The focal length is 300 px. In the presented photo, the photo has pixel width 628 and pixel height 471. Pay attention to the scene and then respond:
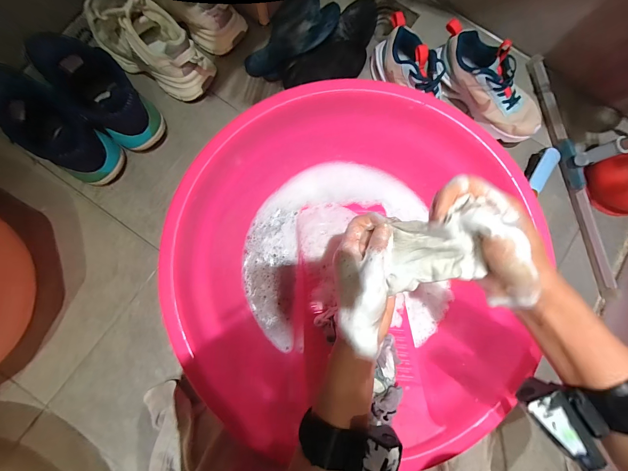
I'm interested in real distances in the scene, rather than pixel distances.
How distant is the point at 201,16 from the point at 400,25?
14.11 inches

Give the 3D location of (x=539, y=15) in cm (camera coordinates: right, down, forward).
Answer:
(41.7, -40.6, 54.8)

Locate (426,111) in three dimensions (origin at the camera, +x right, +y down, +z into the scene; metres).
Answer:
(0.161, -0.179, 0.426)

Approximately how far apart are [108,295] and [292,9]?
66.3cm

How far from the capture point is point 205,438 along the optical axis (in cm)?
45.7

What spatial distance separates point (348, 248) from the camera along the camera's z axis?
0.312 metres

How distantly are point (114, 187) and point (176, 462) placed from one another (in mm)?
480

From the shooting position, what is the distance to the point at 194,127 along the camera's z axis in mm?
574

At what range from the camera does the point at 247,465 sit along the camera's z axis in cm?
42.5

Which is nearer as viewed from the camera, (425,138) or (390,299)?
(390,299)

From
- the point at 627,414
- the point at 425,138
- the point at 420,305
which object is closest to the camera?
the point at 627,414

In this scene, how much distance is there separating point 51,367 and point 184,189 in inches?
15.71

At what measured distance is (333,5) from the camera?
60.0 centimetres

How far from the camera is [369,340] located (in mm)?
289

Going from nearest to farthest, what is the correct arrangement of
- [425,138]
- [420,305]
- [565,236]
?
[425,138], [420,305], [565,236]

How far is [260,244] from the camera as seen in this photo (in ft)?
1.696

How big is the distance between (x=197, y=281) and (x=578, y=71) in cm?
79.1

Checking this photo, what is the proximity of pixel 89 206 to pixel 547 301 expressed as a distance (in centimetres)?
68.0

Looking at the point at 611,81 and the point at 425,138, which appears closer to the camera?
the point at 425,138

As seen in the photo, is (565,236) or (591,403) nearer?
(591,403)

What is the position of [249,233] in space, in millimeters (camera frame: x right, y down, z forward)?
(-113, -4, 515)

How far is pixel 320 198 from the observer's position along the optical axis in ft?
1.738

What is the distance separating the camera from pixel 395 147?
1.605 ft
